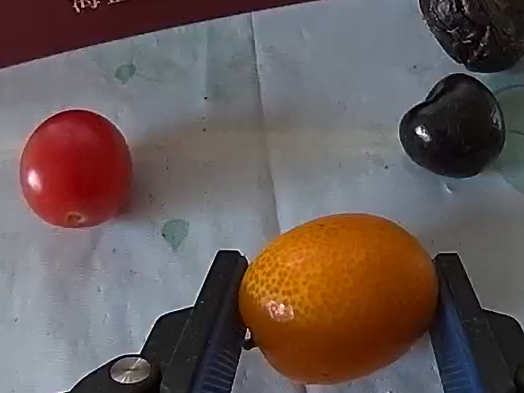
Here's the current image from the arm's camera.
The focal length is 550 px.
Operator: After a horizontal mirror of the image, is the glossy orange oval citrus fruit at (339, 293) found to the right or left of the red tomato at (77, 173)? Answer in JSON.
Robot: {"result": "left"}
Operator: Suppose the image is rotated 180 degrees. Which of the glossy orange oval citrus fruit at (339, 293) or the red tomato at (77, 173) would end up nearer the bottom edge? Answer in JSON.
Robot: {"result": "the red tomato"}
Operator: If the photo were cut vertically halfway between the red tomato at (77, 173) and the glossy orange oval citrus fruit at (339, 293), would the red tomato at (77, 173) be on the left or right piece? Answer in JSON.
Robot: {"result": "left"}
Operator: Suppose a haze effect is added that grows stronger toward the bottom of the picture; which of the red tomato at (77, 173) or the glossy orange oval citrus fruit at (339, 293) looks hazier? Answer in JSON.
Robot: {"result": "the glossy orange oval citrus fruit"}
